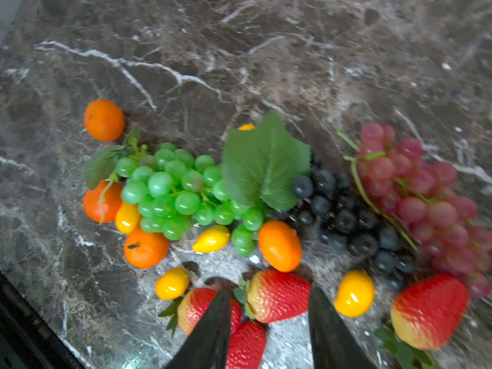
From where the picture was taken, the orange located at column 102, row 117 is about 23.3cm away.
The longest visible dimension of the red strawberry located at column 428, row 308 is 5.9cm.
